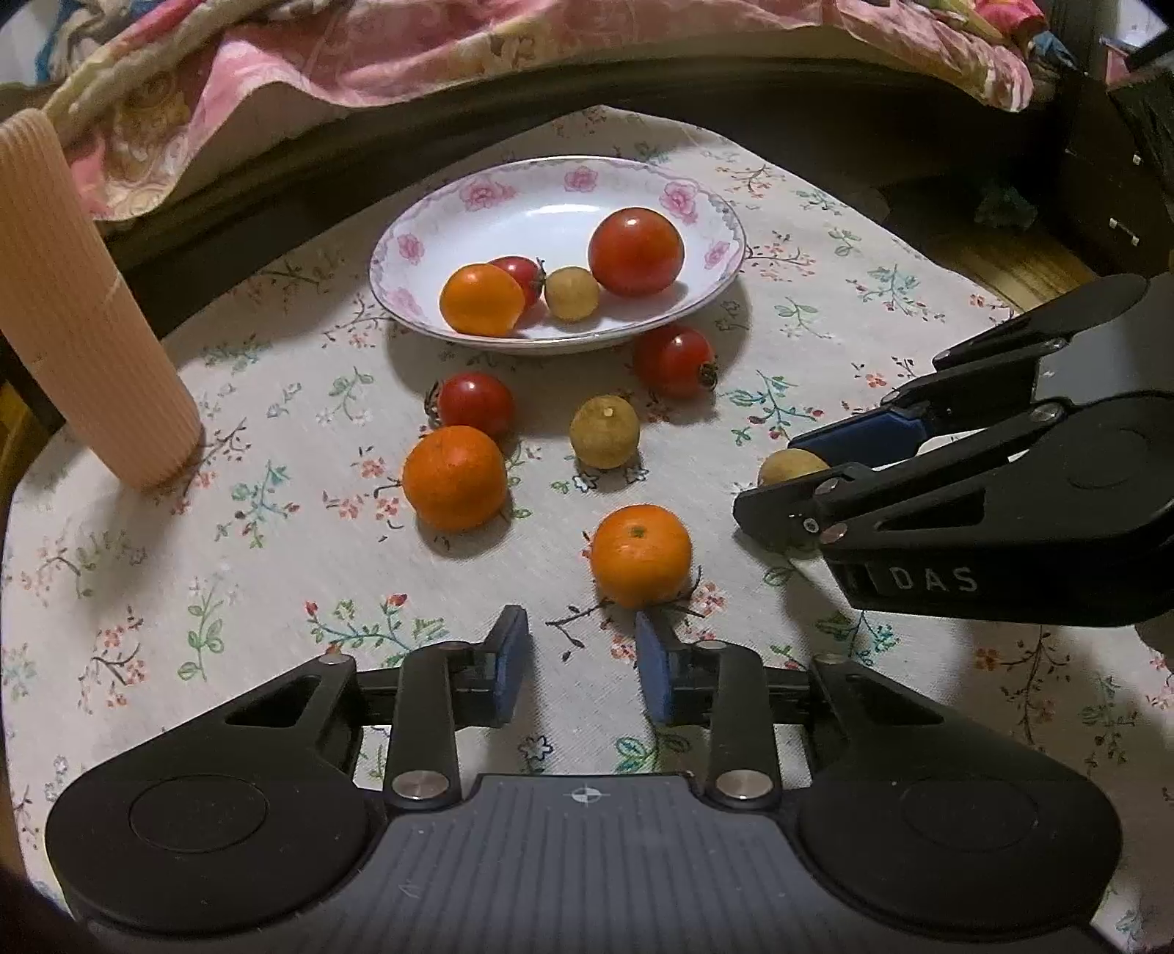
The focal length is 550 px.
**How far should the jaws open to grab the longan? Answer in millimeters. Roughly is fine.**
26 millimetres

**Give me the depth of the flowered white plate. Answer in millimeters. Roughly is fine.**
298 millimetres

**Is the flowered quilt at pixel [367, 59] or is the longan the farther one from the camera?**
The flowered quilt

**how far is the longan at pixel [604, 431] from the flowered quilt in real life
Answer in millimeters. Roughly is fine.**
275 millimetres

